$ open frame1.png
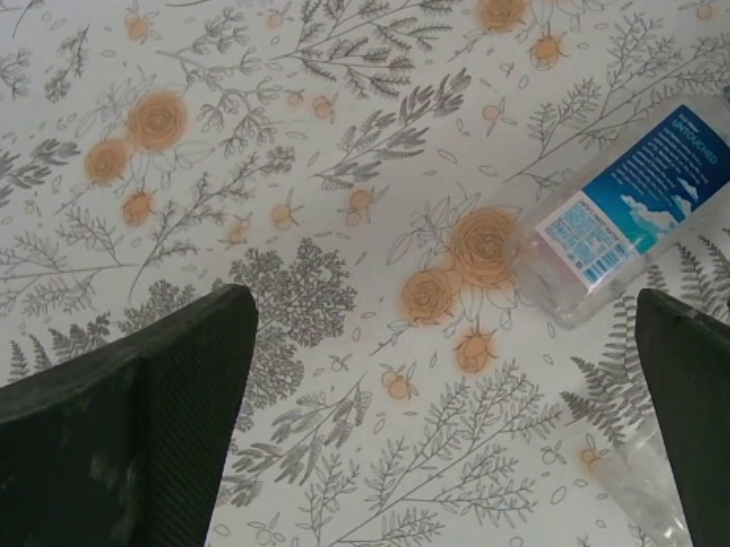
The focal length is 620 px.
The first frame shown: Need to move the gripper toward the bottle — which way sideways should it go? right
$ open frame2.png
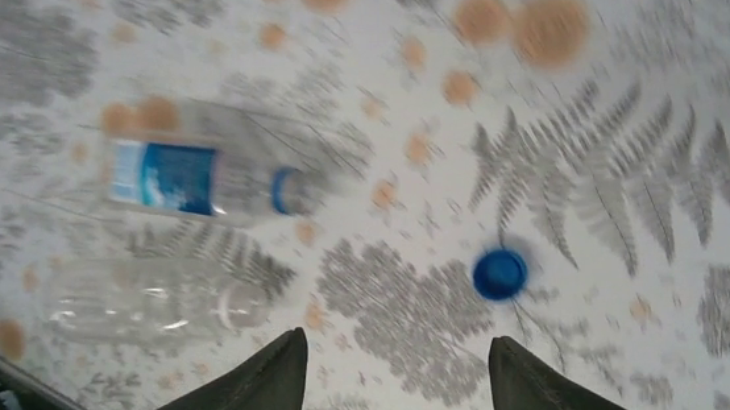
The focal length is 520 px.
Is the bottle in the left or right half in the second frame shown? left
